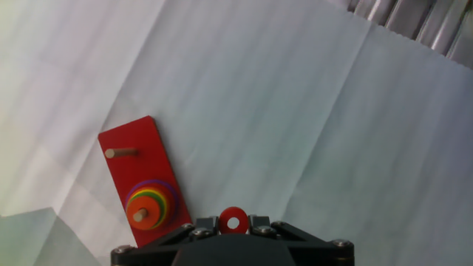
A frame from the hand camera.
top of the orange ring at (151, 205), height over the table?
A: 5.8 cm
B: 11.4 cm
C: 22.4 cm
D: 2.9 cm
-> A
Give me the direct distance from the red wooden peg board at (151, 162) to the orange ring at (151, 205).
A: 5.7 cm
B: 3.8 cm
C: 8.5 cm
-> A
